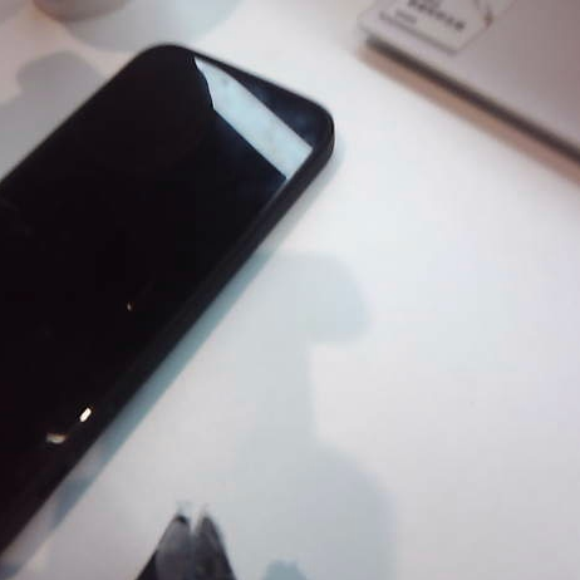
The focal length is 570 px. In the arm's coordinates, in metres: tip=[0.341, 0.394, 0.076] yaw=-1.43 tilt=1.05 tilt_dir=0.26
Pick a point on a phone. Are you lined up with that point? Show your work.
Phone: pixel (74, 301)
Spot straight below the gripper: (237, 543)
Gap right in the picture: about -0.044 m
Gap up in the picture: about 0.059 m
Picture right, in the arm's axes = (cos(yaw), sin(yaw)) = (cos(-1.43), sin(-1.43)) = (0.140, -0.990)
Picture up, in the arm's axes = (-sin(yaw), cos(yaw)) = (0.990, 0.140)
Move = gap right * picture right + gap up * picture up = -0.044 * (0.140, -0.990) + 0.059 * (0.990, 0.140) = (0.052, 0.052) m
Target = tip + move = (0.341, 0.394) + (0.052, 0.052) = (0.393, 0.446) m
Length of the move = sqrt(0.052^2 + 0.052^2) = 0.074 m
Lined up (within 0.02 m)? 0.074 >= 0.02, so no
